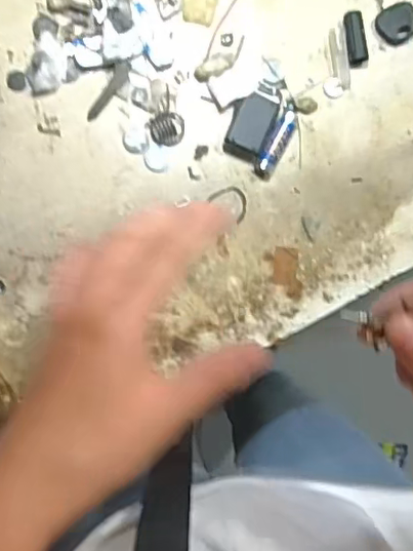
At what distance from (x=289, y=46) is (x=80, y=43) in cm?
15.9

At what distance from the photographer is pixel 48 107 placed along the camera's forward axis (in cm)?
44.4

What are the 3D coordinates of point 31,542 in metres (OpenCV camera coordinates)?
(-0.064, 0.097, 0.215)

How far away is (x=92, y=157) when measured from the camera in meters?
0.449

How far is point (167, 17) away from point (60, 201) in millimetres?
161

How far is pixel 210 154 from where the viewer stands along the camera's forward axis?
454mm

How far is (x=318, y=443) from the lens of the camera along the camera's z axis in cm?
51.5

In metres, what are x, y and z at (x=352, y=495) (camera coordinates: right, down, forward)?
(0.097, 0.146, 0.392)

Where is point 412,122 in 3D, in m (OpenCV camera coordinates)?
(0.165, -0.122, 0.468)

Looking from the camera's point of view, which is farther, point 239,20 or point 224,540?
point 239,20

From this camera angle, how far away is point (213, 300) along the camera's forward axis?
1.510ft

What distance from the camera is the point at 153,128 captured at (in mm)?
449

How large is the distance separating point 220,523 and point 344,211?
0.251 metres

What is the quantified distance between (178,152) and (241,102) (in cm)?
6.0

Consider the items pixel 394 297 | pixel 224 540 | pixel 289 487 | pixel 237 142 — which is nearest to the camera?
pixel 394 297

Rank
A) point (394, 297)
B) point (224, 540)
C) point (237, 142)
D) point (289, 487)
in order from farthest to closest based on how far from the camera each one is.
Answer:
point (237, 142), point (289, 487), point (224, 540), point (394, 297)

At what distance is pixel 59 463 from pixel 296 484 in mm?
228

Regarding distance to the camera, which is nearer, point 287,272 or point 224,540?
point 224,540

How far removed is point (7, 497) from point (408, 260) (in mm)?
360

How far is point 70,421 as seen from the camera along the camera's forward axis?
0.225 meters

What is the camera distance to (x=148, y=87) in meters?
0.447

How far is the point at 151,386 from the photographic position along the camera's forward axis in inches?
9.15

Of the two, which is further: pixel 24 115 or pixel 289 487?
pixel 24 115
